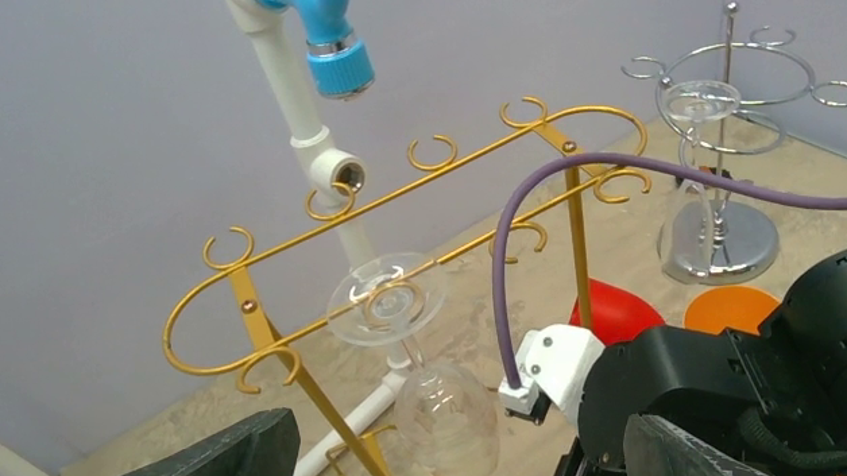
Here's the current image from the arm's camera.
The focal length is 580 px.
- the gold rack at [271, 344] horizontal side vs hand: left
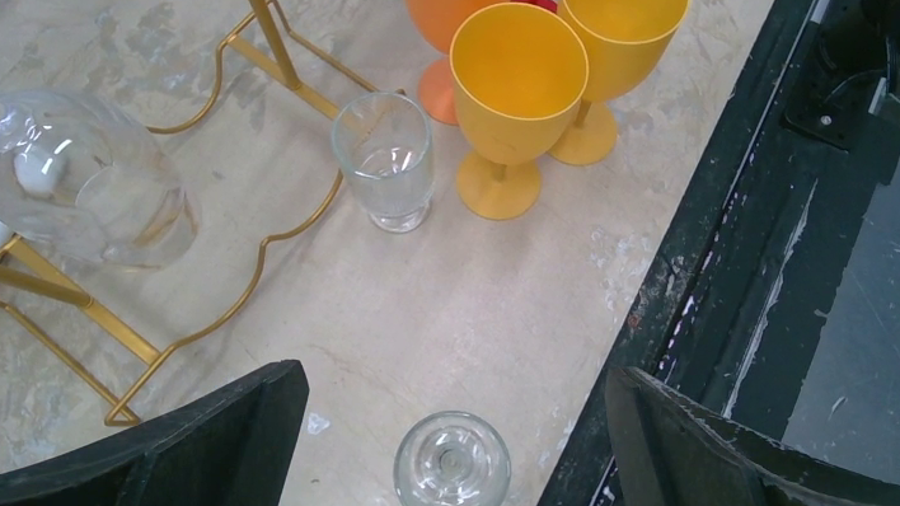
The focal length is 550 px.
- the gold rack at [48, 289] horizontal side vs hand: left
